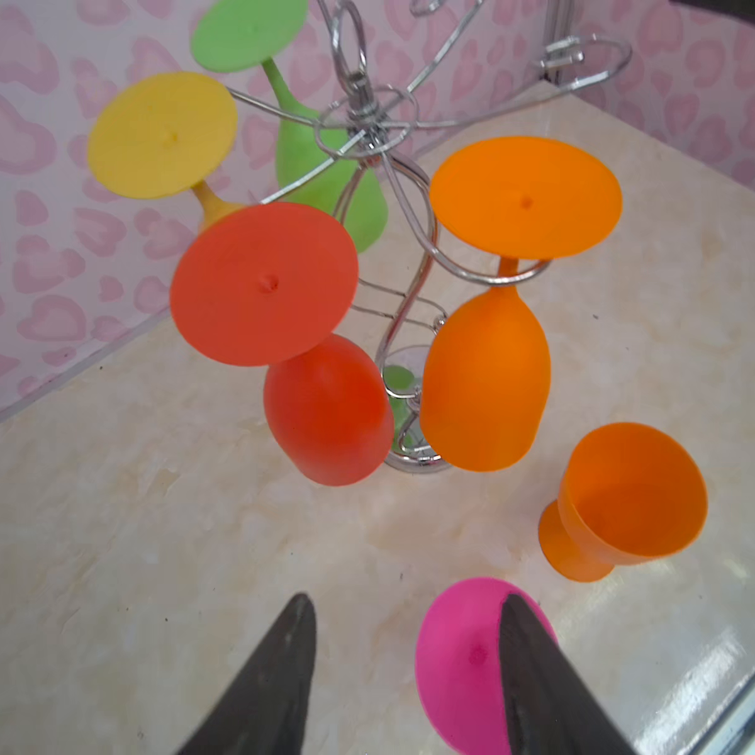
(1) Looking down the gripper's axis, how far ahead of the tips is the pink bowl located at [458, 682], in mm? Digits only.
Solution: 76
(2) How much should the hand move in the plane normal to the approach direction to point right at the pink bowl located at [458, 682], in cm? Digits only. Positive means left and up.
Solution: -3.3, -15.8
